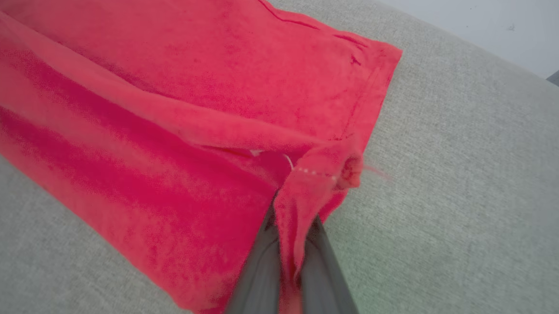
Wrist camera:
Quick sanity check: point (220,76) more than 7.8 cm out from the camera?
yes
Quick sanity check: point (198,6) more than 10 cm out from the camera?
yes
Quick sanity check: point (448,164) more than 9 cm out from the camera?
yes
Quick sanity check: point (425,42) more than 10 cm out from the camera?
yes
